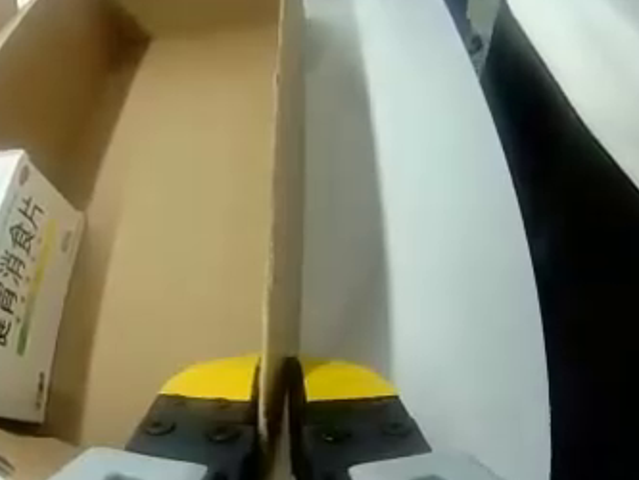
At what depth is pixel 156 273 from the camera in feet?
0.601

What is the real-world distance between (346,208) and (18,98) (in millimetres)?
185

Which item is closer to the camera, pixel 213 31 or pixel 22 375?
pixel 22 375

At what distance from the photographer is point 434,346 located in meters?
0.167

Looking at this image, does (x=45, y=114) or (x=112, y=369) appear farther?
(x=45, y=114)

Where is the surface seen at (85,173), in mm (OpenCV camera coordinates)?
(-139, -36, 212)

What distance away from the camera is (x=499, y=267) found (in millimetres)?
179

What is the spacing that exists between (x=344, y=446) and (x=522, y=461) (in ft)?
0.404

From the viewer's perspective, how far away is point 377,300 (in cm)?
17.8

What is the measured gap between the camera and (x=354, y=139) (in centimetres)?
21.6

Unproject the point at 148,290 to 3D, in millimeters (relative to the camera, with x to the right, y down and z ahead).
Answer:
(-79, 26, 180)

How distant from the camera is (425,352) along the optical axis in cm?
16.7

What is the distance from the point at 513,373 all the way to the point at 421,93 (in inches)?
6.41

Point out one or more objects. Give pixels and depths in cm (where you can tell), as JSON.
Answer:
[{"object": "small carton", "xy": [2, 285], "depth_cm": 13.1}, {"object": "counter", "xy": [402, 192], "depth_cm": 20.0}, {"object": "open box", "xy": [283, 173]}]

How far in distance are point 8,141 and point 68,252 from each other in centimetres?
6.7

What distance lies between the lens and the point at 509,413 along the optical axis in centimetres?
15.1

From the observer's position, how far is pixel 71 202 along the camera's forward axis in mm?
203

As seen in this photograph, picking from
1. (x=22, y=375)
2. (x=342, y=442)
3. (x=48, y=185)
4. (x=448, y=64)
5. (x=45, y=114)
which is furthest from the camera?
(x=448, y=64)
